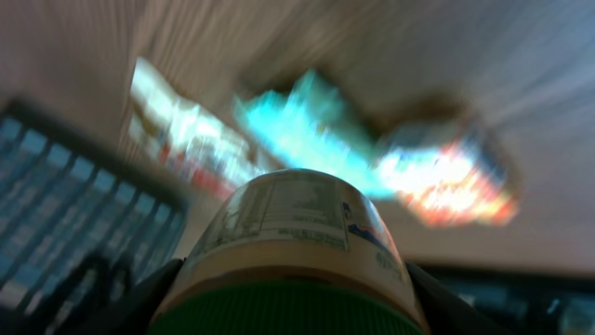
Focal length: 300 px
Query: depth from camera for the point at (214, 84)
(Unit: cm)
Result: 22.3
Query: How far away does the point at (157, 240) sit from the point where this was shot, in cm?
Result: 51.6
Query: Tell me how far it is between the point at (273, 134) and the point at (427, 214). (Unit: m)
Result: 0.114
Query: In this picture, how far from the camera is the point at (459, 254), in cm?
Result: 29.8
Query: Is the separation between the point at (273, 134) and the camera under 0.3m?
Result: Yes
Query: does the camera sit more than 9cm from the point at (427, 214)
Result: Yes
